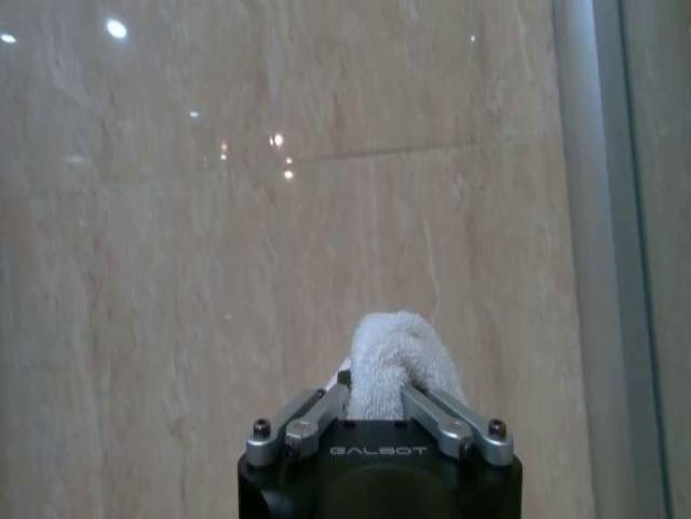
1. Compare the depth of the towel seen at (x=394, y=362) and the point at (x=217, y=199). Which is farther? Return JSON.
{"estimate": "point at (x=217, y=199)"}
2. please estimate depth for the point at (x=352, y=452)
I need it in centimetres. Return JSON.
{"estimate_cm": 13}
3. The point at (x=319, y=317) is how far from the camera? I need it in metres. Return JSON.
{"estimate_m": 0.30}
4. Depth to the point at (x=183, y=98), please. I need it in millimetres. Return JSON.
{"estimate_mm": 300}
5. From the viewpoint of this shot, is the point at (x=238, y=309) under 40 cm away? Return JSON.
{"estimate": true}
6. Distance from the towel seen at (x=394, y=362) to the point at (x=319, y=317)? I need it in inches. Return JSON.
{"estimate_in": 5}
